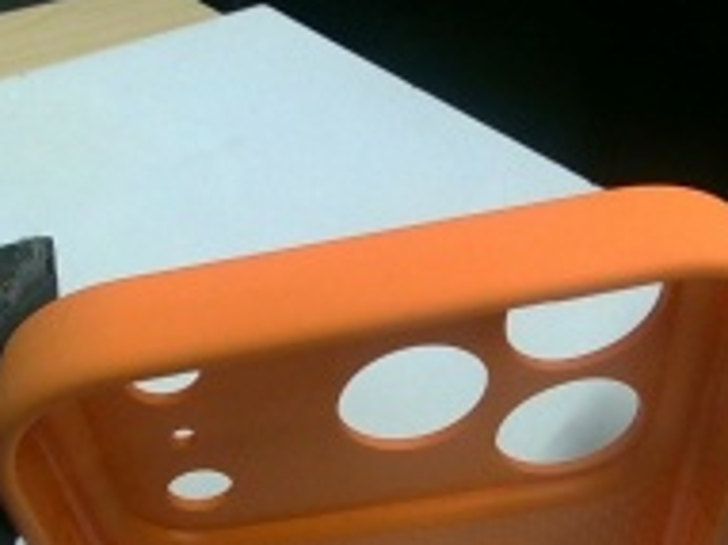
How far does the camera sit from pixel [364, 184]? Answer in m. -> 0.413
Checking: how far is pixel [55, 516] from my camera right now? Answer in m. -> 0.082
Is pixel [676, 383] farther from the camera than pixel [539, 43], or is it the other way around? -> pixel [539, 43]
